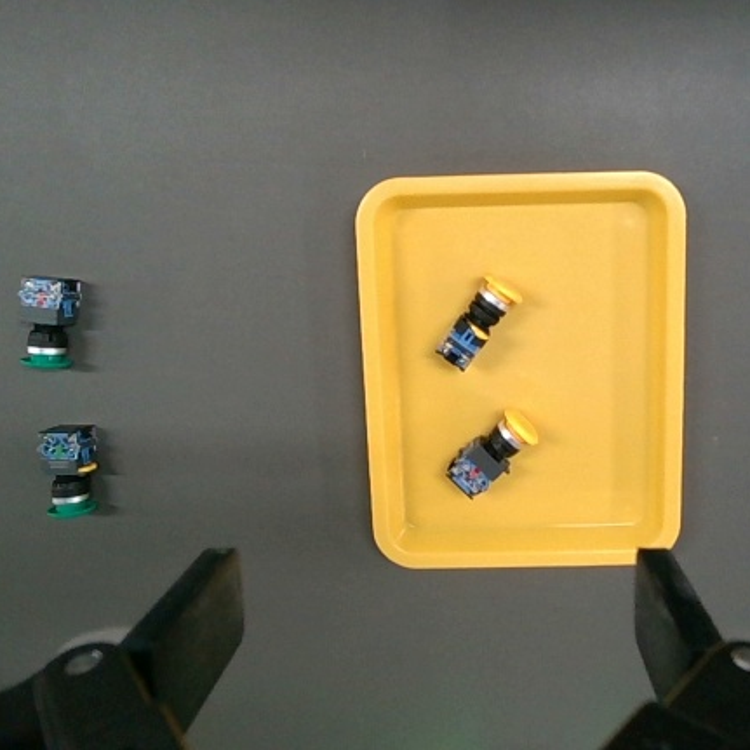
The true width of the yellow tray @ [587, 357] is 26.8 cm.
